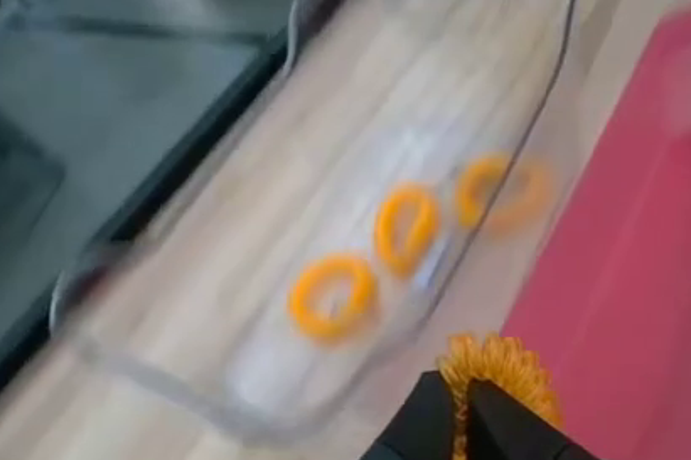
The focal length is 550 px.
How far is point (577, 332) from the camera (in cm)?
27.1
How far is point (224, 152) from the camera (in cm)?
45.9
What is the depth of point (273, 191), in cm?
40.9
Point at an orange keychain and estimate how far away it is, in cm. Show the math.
Pixel: (327, 327)
Edges: (294, 318), (374, 278)
Apparent span = sqrt((374 - 294)^2 + (318 - 278)^2) = 89 px
Actual span ≈ 5.3 cm
Distance from the camera = focal length * actual span / apparent span = 550 * 5.3 / 89 = 32.8 cm
